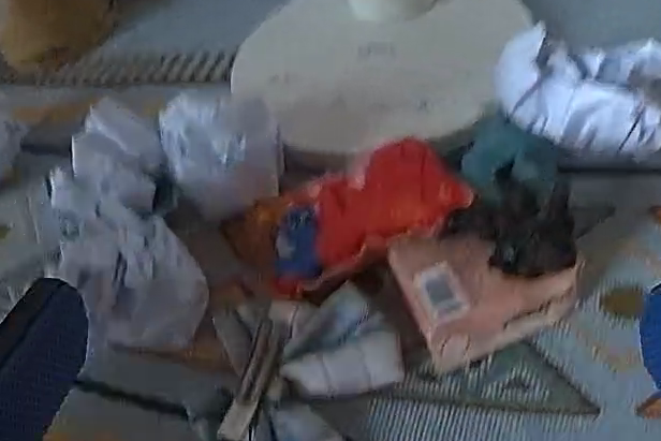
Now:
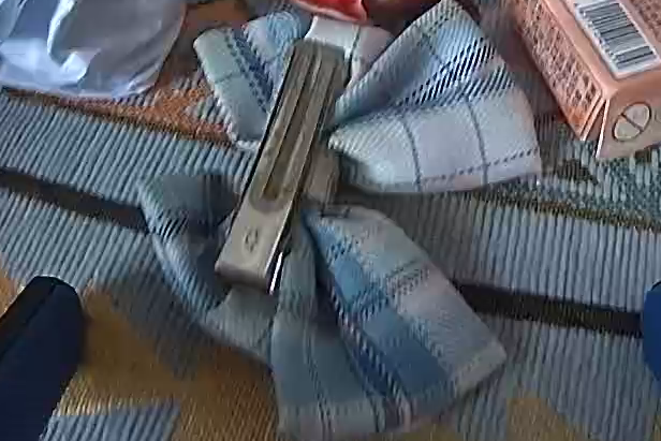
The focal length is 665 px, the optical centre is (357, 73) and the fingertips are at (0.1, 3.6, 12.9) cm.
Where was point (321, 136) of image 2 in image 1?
[275, 368]
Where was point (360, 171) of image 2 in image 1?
[297, 385]
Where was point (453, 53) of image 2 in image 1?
[350, 316]
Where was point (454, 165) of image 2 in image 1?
[349, 379]
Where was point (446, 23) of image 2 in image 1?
[346, 298]
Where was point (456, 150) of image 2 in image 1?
[350, 371]
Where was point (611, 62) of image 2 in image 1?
[434, 315]
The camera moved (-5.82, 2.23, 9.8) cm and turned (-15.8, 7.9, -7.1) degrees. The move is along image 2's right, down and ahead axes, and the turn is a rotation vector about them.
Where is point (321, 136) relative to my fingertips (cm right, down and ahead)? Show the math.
In image 1: (275, 368)
Lens distortion: too large to triangulate
Depth by eye ≈ 11.9 cm
Right of the camera = (x − centre x) × depth ÷ focal length = (321 − 357) × 11.9 ÷ 665 = -0.6 cm
Down from the camera = (y − centre y) × depth ÷ focal length = (136 − 73) × 11.9 ÷ 665 = 1.1 cm
From the fingertips = (right, down, depth) − fingertips = (-0.6, 1.1, 11.9) − (0.1, 3.6, 12.9) = (-0.7, -2.5, -1.0) cm
Between the fingers? no
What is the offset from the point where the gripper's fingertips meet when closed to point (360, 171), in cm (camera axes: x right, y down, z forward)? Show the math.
In image 1: (297, 385)
Lens distortion: large, but it mostly cancels out here
Corrected for the turn = (297, 385) rotated by (15.8, -7.9, 7.1) degrees = (186, 173)
Shift in x = 186 − 360 = -174 px
Pixels from centre = 186 − 357 = -171 px
Depth = (focal length × move right − pixels from centre × move ahead) ÷ shift = (665 × (-5.82) − (-171) × 9.8) ÷ (-174) = (-3870.3 − (-1675.8)) ÷ (-174) = -2194.5 ÷ (-174) = 12.6 cm
Right of the camera = (x − centre x) × depth ÷ focal length = (360 − 357) × 12.6 ÷ 665 = 0.1 cm
Down from the camera = (y − centre y) × depth ÷ focal length = (171 − 73) × 12.6 ÷ 665 = 1.9 cm
From the fingertips = (right, down, depth) − fingertips = (0.1, 1.9, 12.6) − (0.1, 3.6, 12.9) = (0.0, -1.7, -0.3) cm
Between the fingers? maybe
